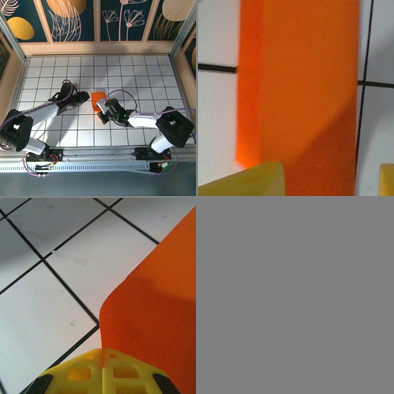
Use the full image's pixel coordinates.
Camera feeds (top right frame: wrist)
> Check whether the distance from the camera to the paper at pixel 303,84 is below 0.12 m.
Nope.
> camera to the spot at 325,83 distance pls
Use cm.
Approx. 20.9 cm.
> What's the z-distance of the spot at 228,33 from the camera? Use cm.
Approx. 16.7 cm.
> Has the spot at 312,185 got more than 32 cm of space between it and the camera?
Nope.
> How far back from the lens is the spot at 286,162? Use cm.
Approx. 19.4 cm.
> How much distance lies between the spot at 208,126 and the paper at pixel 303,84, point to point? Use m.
Approx. 0.061 m.
